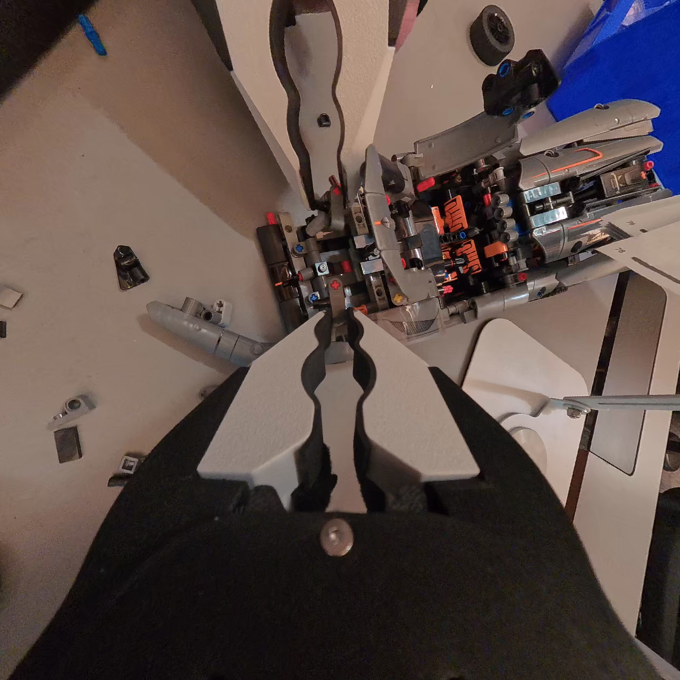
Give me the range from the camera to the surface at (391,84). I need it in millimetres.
Somewhere near 230 millimetres.
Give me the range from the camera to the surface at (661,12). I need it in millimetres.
Somewhere near 217 millimetres.
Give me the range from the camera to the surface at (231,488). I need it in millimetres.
Somewhere near 60 millimetres.
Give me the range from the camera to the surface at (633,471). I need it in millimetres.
Somewhere near 339 millimetres.
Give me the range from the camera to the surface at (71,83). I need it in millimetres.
Somewhere near 150 millimetres.
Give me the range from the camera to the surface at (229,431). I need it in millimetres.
Somewhere near 72 millimetres.
